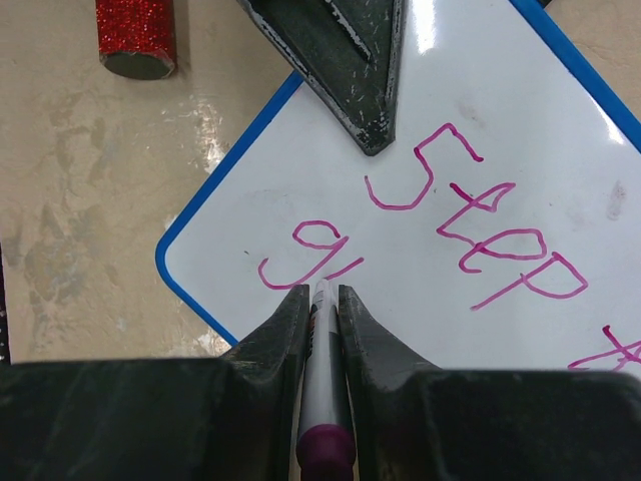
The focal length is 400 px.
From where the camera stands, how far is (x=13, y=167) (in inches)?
9.62

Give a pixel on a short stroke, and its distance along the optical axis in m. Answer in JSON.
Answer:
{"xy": [344, 270], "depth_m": 0.192}

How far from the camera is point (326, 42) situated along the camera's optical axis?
14.8 cm

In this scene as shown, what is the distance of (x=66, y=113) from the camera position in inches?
9.65

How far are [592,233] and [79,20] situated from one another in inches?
12.20

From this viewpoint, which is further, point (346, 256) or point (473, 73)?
point (346, 256)

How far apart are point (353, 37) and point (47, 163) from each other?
212 millimetres

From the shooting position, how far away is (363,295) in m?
0.20

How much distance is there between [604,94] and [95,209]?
269mm

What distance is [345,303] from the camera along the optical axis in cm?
13.1

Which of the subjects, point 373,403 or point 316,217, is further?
point 316,217

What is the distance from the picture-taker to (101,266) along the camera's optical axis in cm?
24.5

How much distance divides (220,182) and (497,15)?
0.14m

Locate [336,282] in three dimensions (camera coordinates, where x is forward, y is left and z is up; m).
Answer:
(0.196, -0.004, -0.018)

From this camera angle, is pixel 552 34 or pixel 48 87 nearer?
pixel 552 34

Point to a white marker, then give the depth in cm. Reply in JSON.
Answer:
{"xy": [324, 400], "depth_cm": 8.4}

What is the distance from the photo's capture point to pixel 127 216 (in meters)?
0.25

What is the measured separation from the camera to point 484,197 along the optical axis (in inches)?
6.47

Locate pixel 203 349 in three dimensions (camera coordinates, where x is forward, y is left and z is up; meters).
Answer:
(0.247, 0.078, -0.064)
